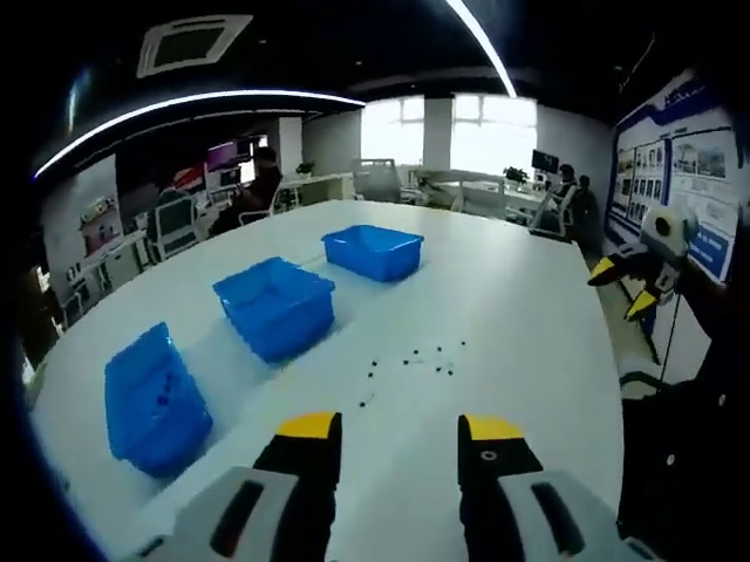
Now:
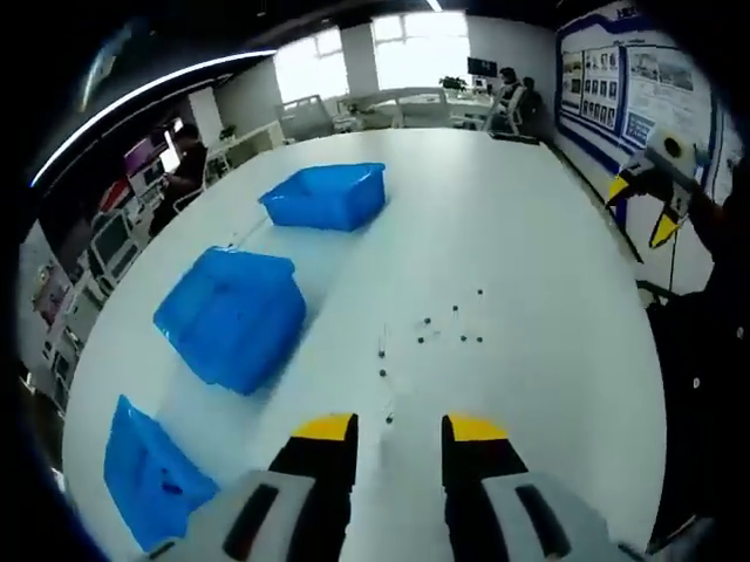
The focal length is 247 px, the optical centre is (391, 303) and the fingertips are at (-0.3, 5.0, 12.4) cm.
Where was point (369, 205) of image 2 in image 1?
[405, 266]
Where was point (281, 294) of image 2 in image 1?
[319, 302]
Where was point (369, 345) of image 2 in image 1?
[368, 358]
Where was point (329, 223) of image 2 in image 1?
[369, 271]
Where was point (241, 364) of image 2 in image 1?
[275, 335]
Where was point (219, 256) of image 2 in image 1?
[282, 264]
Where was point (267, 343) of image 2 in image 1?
[297, 331]
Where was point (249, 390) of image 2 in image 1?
[269, 359]
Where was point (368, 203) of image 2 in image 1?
[404, 264]
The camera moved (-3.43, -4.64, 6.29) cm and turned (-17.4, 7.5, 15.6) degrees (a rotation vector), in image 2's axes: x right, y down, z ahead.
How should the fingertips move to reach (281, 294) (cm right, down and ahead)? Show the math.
Match in image 1: (319, 302)
Lens distortion: small
Without the rotation = (319, 302) rotated by (17.4, -7.5, -15.6) degrees = (271, 250)
Shift in y = 250 - 294 = -44 px
Pixels from centre = 250 - 303 = -53 px
Depth = (focal length × move down - pixels from centre × move ahead) / shift = (247 × (-4.64) - (-53) × 6.29) / (-44) = (-1146.08 - (-333.37)) / (-44) = -812.71 / (-44) = 18.5 cm
Right of the camera ≈ -8.9 cm
Down from the camera ≈ -0.7 cm
From the fingertips = (right, down, depth) - fingertips = (-8.9, -0.7, 18.5) - (-0.3, 5.0, 12.4) = (-8.6, -5.7, 6.1) cm
Between the fingers? no
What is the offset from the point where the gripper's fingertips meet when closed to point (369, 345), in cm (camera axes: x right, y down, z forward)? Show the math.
Match in image 1: (368, 358)
Lens distortion: small
Without the rotation = (368, 358) rotated by (17.4, -7.5, -15.6) degrees = (341, 292)
Shift in y = 292 - 345 = -53 px
Pixels from centre = 292 - 303 = -11 px
Depth = (focal length × move down - pixels from centre × move ahead) / shift = (247 × (-4.64) - (-11) × 6.29) / (-53) = (-1146.08 - (-69.19)) / (-53) = -1076.89 / (-53) = 20.3 cm
Right of the camera ≈ -1.9 cm
Down from the camera ≈ 3.6 cm
From the fingertips = (right, down, depth) - fingertips = (-1.9, 3.6, 20.3) - (-0.3, 5.0, 12.4) = (-1.6, -1.4, 7.9) cm
Between the fingers? no
